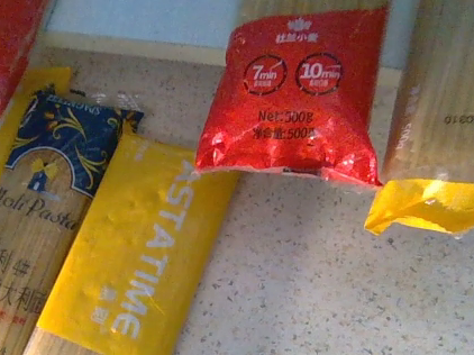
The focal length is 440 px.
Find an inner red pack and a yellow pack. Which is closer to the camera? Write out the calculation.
Inner red pack: at (290, 111), depth ≈ 19.9 cm
Yellow pack: at (122, 293), depth ≈ 26.2 cm
Depths: 19.9 < 26.2
Closer: inner red pack
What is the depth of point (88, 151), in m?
0.289
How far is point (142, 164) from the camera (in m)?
0.282
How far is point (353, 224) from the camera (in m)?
0.273
